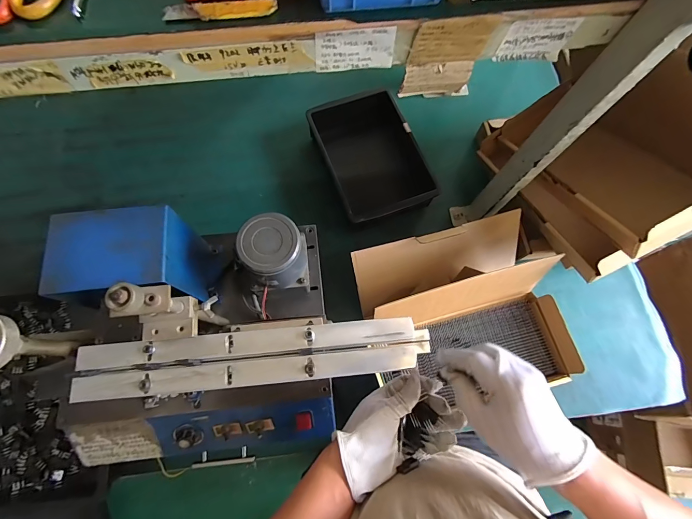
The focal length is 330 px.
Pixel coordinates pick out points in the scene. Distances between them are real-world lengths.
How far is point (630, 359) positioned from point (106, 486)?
3.250 ft

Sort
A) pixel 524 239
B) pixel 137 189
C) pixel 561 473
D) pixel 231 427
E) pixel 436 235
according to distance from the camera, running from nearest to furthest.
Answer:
pixel 561 473
pixel 231 427
pixel 436 235
pixel 524 239
pixel 137 189

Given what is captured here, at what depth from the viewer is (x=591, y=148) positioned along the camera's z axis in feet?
2.121

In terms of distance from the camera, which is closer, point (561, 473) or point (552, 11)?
point (561, 473)

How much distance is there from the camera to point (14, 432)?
0.568 meters

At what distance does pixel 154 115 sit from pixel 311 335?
837mm

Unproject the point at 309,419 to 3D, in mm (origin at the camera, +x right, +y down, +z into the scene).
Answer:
(-54, 231, 475)

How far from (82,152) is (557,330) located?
1149 mm

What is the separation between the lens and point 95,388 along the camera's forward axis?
1.099ft

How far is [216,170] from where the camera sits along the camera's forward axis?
798mm

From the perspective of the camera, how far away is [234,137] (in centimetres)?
83.5

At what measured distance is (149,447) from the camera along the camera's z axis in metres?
0.471

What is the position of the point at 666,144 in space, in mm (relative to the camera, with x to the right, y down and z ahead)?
(503, -180, 534)

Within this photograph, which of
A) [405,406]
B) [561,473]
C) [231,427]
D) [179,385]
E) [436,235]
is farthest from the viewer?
[436,235]

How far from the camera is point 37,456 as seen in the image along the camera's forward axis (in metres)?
0.579

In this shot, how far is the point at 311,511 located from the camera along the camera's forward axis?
0.327 metres

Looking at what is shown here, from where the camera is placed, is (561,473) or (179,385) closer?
(561,473)

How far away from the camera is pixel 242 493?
120.6 cm

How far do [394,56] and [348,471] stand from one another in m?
0.451

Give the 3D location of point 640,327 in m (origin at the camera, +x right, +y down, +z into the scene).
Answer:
(0.612, 0.141, 0.703)

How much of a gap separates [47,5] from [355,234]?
0.560 meters

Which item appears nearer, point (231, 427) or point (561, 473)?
point (561, 473)
